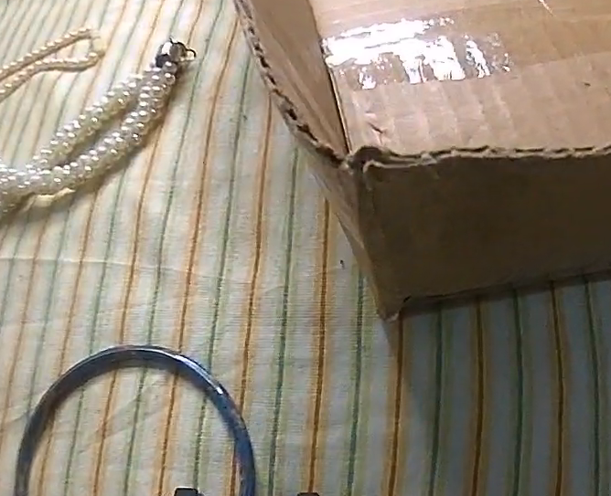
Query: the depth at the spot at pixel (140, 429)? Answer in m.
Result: About 0.132 meters.
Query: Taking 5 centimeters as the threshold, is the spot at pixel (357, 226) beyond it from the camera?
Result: yes
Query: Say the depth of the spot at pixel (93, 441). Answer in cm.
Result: The spot at pixel (93, 441) sits about 13.3 centimeters away.
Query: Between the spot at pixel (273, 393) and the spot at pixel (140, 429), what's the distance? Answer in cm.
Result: approx 3.6 centimeters
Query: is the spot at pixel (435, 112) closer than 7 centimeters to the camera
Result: no
